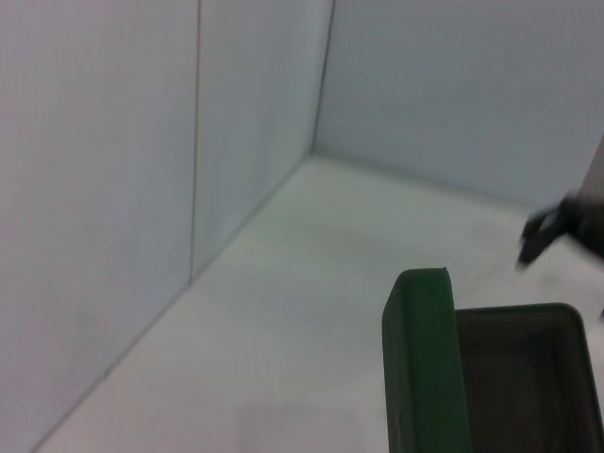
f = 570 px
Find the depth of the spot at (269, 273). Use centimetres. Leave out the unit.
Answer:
67.4
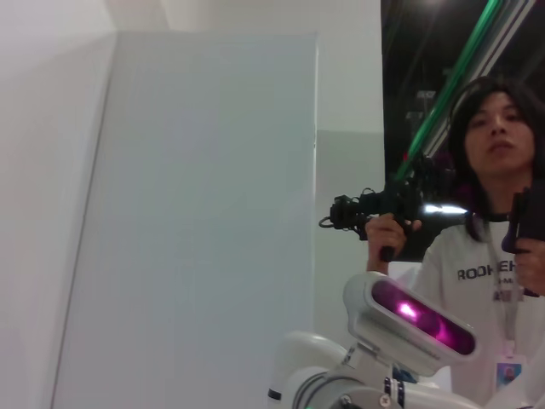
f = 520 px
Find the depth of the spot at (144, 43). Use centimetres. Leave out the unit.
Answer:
94.1
